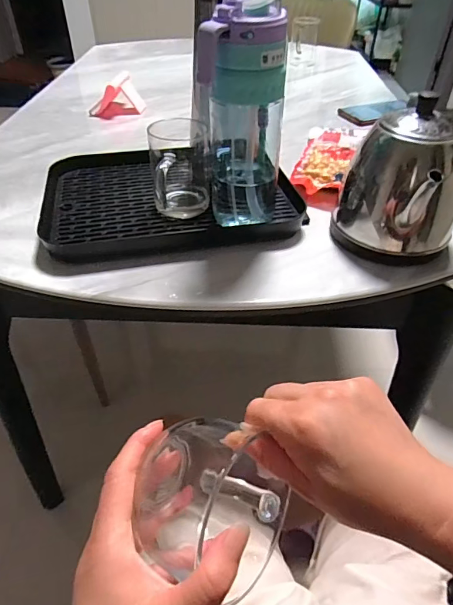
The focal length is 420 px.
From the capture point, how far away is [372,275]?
1.542 feet

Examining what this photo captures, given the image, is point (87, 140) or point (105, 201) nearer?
point (105, 201)

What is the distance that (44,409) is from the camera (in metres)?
1.246

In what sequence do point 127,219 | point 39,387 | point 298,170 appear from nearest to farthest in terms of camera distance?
point 127,219 < point 298,170 < point 39,387

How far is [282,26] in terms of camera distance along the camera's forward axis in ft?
1.245

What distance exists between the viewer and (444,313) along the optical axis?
0.606 metres

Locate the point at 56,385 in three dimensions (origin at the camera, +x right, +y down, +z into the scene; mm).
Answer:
(-512, 248, 1267)

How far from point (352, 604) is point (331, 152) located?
581mm

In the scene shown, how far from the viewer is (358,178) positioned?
48.0 centimetres

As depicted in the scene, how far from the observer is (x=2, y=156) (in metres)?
0.686

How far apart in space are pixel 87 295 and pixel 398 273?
0.339 meters

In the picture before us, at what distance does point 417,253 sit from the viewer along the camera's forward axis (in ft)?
1.591

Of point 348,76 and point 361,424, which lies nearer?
point 361,424

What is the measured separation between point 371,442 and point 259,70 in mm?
326

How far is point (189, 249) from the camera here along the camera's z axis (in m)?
0.512

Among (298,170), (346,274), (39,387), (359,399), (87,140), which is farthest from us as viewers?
(39,387)

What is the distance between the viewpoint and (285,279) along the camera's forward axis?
47.5 centimetres

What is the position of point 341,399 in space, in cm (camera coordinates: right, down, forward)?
(6.9, 5.8, 25.2)

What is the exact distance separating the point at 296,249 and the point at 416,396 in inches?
14.58

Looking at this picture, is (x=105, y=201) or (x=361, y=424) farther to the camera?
(x=105, y=201)

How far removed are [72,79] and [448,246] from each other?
0.907 m

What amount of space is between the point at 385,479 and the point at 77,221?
0.443m

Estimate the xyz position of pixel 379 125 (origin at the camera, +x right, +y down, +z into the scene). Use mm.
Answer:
(160, -185, 440)
